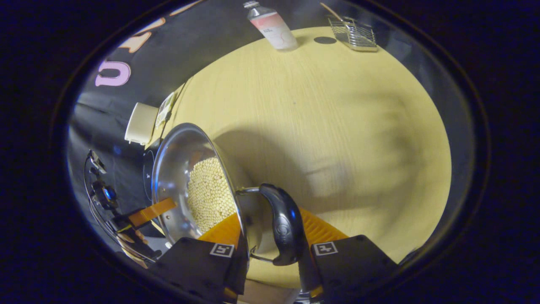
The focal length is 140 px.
how far between the beans at x=209, y=194 and the surface at x=294, y=232
Answer:
201 millimeters.
Which has the larger distance to the camera, the beans at x=209, y=194 or the surface at x=294, y=232?
Answer:
The beans at x=209, y=194.
What distance separates the pot at x=173, y=169 from the camera?
Answer:
248 millimeters.
Camera distance of the surface at x=198, y=143?
Answer:
224 millimeters.
For the surface at x=344, y=93 and the surface at x=174, y=221, whose distance to the camera is larger?
Answer:
The surface at x=174, y=221.
Compute the depth of the surface at x=167, y=172 in camera coordinates.
Answer:
243 millimeters.
